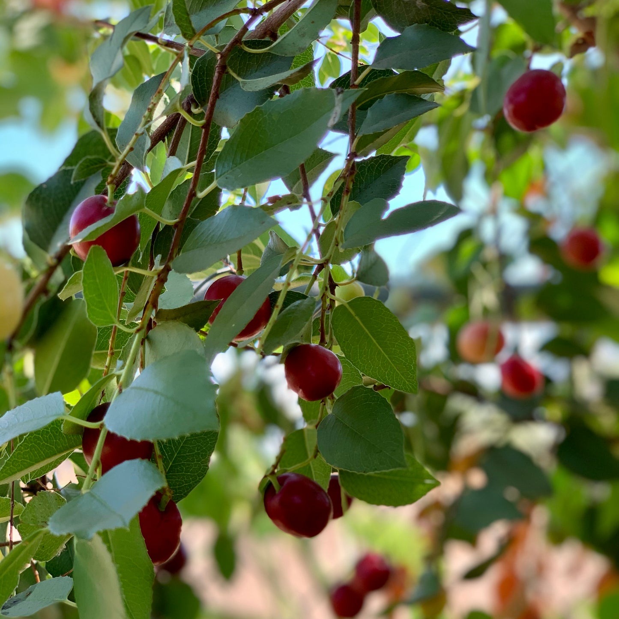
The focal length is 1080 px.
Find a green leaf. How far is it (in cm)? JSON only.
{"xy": [278, 136], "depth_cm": 31.8}
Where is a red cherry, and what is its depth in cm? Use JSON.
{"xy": [160, 529], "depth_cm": 32.3}
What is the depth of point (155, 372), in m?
0.288
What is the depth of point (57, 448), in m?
0.320
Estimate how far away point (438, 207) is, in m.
0.326
